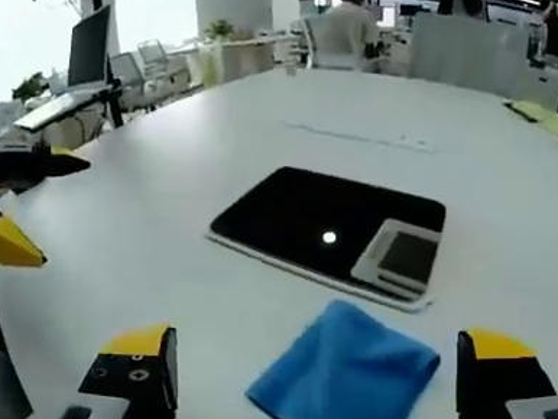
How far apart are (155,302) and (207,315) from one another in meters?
0.052

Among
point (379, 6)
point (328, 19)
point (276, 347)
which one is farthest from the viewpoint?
point (379, 6)

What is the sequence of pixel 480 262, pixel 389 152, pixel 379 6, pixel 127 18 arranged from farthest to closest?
pixel 127 18, pixel 379 6, pixel 389 152, pixel 480 262

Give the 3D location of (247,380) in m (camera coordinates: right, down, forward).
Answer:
(-0.023, 0.118, 0.187)

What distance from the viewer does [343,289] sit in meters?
0.244

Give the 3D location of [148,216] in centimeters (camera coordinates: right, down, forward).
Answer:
(-16.4, 0.9, 35.9)

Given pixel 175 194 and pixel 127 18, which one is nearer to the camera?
pixel 175 194

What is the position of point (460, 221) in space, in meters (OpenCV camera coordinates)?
(0.200, 0.016, 0.297)

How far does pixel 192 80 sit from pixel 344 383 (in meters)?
4.887

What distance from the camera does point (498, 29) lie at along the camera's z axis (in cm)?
72.1

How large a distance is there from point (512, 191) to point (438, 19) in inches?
34.23

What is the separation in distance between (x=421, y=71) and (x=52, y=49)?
16.813 feet

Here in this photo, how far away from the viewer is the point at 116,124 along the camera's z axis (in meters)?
0.895

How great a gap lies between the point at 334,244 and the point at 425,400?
0.164m

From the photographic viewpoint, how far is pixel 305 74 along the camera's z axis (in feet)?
3.340

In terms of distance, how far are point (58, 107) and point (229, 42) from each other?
380.2 cm

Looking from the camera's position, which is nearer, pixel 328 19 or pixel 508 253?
pixel 508 253

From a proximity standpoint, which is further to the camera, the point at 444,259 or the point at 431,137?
the point at 431,137

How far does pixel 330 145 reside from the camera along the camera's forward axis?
0.484 m

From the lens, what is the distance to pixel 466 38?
80.7 cm

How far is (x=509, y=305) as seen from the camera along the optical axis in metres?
0.200

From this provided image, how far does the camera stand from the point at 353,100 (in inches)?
27.47

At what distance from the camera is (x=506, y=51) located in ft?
2.408
